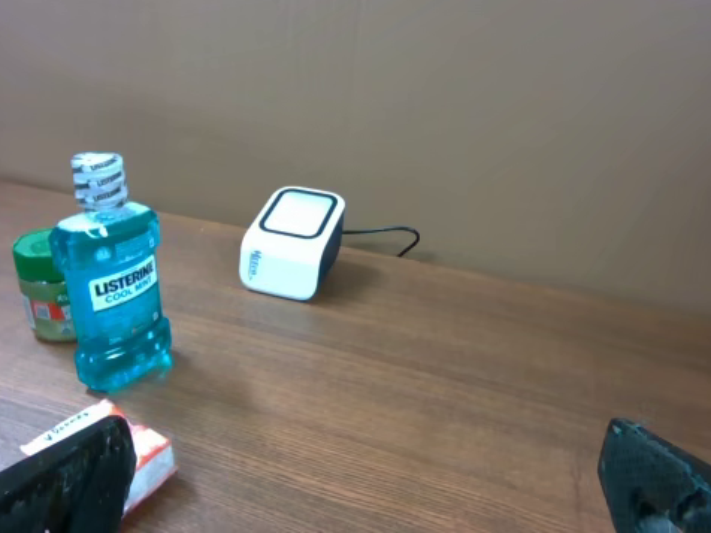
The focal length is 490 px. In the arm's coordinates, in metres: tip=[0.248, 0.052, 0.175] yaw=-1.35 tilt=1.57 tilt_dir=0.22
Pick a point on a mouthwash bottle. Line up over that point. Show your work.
Mouthwash bottle: at (105, 241)
Going straight down, the gripper lands: below the image
Error right in the image ≈ -0.171 m
Error up in the image ≈ 0.228 m
Image right, in the arm's axes = (cos(yaw), sin(yaw)) = (cos(-1.35), sin(-1.35)) = (0.219, -0.976)
Image up, in the arm's axes = (-sin(yaw), cos(yaw)) = (0.976, 0.219)
Move = error right × image right + error up × image up = -0.171 × (0.219, -0.976) + 0.228 × (0.976, 0.219) = (0.185, 0.217) m
New position = tip + move = (0.248, 0.052) + (0.185, 0.217) = (0.433, 0.269) m
Length of the move = √(0.185² + 0.217²) = 0.285 m
Lined up to begin with (within 0.02 m)? 0.285 ≥ 0.02, so no
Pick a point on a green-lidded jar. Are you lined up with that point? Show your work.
Green-lidded jar: at (41, 279)
Going straight down, the gripper lands: below the image
Error right in the image ≈ -0.251 m
Error up in the image ≈ 0.271 m
Image right, in the arm's axes = (cos(yaw), sin(yaw)) = (cos(-1.35), sin(-1.35)) = (0.219, -0.976)
Image up, in the arm's axes = (-sin(yaw), cos(yaw)) = (0.976, 0.219)
Move = error right × image right + error up × image up = -0.251 × (0.219, -0.976) + 0.271 × (0.976, 0.219) = (0.210, 0.304) m
New position = tip + move = (0.248, 0.052) + (0.210, 0.304) = (0.458, 0.356) m
Length of the move = √(0.210² + 0.304²) = 0.369 m
Lined up (within 0.02 m)? 0.369 ≥ 0.02, so no
